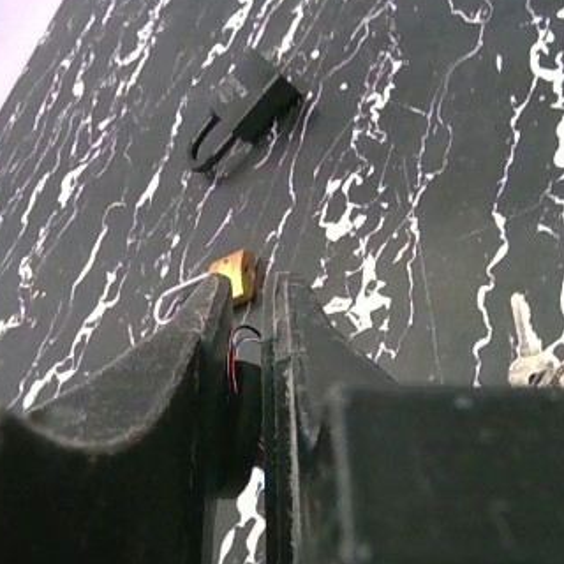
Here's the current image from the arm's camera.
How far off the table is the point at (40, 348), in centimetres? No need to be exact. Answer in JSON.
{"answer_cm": 0}
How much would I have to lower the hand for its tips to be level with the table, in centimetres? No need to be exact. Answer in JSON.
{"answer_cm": 16}
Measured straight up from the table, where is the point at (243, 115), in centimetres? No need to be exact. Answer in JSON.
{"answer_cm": 2}
